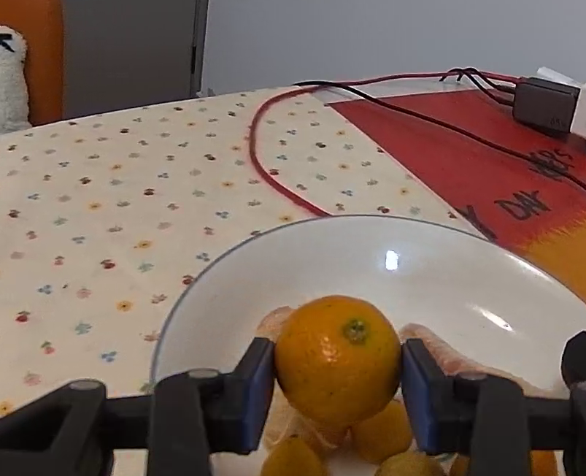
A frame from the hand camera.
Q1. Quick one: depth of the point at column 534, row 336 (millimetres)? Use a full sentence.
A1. From the lens, the point at column 534, row 336 is about 247mm away.

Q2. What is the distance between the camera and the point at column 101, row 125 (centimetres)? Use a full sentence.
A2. The depth of the point at column 101, row 125 is 40.3cm.

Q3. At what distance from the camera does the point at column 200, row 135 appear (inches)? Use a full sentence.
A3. Seen from the camera, the point at column 200, row 135 lies at a depth of 15.9in.

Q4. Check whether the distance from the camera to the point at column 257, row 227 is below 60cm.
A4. yes

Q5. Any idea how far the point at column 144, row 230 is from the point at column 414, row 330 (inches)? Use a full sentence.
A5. As the crow flies, the point at column 144, row 230 to the point at column 414, row 330 is 6.4in.

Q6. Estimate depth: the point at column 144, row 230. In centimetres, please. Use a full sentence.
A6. Measured from the camera, the point at column 144, row 230 is 30.9cm away.

